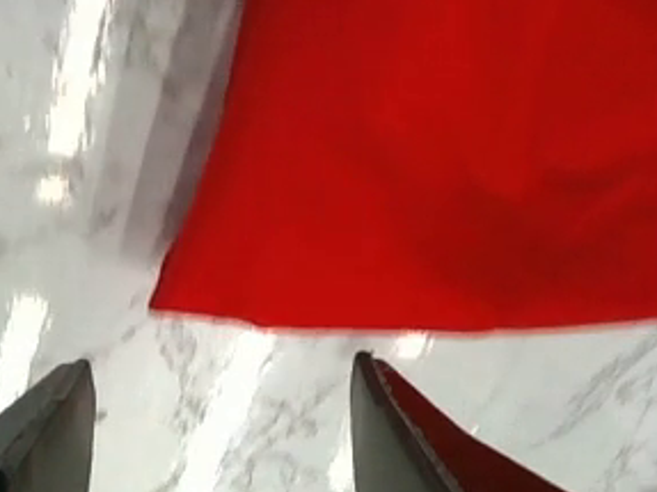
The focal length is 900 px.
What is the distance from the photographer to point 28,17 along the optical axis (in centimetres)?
19.4

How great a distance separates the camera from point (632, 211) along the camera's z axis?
298mm

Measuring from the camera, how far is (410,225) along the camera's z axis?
25.2 cm

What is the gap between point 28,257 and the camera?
234mm

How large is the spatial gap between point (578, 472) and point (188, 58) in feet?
1.05

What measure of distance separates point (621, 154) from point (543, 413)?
0.15 m

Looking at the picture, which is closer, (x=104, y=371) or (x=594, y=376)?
(x=104, y=371)

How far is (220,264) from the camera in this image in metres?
0.23

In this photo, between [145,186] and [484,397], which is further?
[484,397]

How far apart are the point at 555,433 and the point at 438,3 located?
0.26 meters

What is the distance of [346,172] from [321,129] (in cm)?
1.6

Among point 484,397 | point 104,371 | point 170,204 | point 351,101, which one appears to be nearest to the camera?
point 351,101

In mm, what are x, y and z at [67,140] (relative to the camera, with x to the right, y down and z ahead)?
(-65, -26, 217)

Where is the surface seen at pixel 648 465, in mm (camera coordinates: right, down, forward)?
(164, 113, 479)

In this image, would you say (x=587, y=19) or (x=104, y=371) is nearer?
(x=587, y=19)

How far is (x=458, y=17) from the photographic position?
218 mm

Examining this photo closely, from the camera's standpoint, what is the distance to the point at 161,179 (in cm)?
23.7

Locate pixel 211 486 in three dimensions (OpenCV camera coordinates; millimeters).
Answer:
(-44, 91, 333)

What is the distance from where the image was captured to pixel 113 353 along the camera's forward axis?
0.880 ft

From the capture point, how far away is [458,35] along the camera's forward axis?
22.2 centimetres

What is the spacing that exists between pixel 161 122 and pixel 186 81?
1.3 cm

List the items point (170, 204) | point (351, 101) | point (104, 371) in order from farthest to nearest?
point (104, 371), point (170, 204), point (351, 101)

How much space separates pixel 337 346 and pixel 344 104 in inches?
4.55
